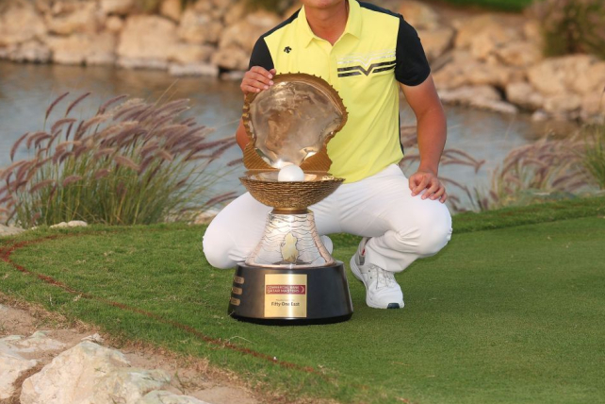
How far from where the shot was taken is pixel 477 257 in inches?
282

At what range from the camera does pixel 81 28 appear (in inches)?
883

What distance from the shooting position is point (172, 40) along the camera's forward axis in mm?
21856

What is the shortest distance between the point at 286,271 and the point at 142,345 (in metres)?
0.65

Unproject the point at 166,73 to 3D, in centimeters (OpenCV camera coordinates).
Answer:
(-220, -208, 2110)

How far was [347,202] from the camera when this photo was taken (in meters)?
5.83

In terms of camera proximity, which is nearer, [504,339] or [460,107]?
[504,339]

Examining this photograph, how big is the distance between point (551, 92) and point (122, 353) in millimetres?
14736

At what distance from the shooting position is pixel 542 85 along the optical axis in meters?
19.2

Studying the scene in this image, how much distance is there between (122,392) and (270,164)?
4.66ft

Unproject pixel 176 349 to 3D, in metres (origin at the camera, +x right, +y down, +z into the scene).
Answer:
(-0.49, 0.57, 5.10)

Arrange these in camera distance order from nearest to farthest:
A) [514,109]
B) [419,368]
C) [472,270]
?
1. [419,368]
2. [472,270]
3. [514,109]

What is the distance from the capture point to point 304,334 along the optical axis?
5.27m

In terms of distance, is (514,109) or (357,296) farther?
(514,109)

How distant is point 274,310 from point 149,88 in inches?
553

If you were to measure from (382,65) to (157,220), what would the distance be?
352 cm

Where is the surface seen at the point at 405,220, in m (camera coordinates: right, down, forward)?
(0.45, 0.08, 5.66)

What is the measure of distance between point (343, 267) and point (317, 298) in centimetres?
19

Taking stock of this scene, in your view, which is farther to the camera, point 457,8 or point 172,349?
point 457,8

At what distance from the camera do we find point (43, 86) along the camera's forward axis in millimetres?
19124

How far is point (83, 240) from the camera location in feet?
23.7

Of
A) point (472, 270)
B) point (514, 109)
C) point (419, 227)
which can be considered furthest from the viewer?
point (514, 109)

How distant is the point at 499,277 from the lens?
6.53 meters
